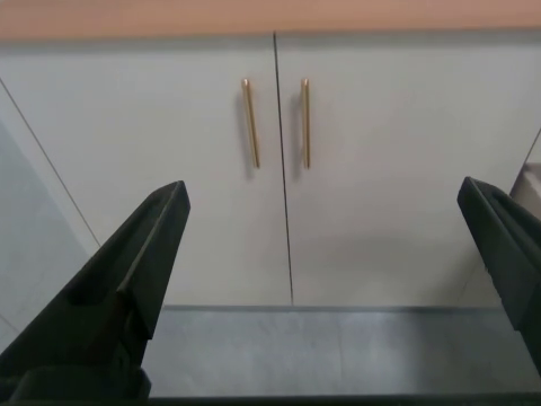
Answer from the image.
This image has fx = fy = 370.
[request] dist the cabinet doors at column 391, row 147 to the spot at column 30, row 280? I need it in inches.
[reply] 26.3 inches
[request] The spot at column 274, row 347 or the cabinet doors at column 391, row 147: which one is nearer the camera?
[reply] the cabinet doors at column 391, row 147
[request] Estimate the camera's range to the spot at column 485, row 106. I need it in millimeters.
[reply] 517 millimeters
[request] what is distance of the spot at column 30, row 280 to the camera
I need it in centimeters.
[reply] 67.1 centimeters
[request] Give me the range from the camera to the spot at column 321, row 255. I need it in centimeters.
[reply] 77.7 centimeters
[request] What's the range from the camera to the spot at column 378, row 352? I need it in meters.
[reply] 0.916 meters
